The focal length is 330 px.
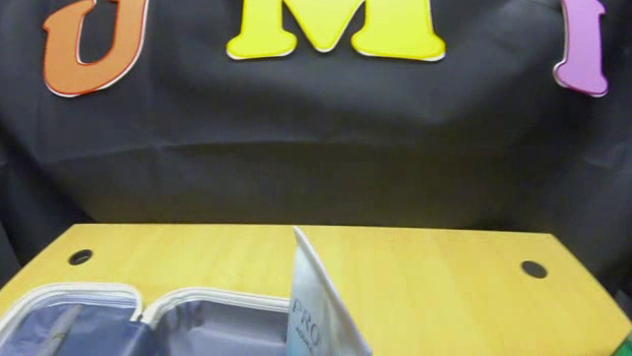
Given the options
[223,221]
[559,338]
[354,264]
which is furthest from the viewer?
[223,221]

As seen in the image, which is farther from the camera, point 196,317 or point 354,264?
point 354,264

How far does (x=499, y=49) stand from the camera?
0.444 meters

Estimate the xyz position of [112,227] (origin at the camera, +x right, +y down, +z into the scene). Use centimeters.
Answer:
(-43.7, 9.2, 58.7)

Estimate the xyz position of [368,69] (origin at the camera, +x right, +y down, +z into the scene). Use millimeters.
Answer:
(78, -197, 479)

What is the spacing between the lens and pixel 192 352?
275 millimetres

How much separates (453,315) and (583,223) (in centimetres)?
48.2

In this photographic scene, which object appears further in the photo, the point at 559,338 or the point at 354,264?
the point at 354,264

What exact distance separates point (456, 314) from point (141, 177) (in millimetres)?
595

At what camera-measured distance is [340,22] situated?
1.495 feet

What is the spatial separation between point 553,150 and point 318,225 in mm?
487

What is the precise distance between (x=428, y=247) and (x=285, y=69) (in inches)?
15.92

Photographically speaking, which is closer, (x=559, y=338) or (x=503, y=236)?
(x=559, y=338)

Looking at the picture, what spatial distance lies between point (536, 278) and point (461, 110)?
337 mm

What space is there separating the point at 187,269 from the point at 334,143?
1.061 feet

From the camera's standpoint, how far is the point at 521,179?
1.728ft

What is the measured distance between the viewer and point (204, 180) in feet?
1.829

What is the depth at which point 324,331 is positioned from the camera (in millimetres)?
83

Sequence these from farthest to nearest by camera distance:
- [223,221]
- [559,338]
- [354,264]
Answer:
[223,221] → [354,264] → [559,338]

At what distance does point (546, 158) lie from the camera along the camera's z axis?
50.5 centimetres

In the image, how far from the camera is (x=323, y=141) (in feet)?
1.715

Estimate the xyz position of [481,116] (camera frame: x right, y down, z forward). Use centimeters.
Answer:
(27.2, -13.3, 49.0)

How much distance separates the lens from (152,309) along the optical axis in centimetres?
27.4
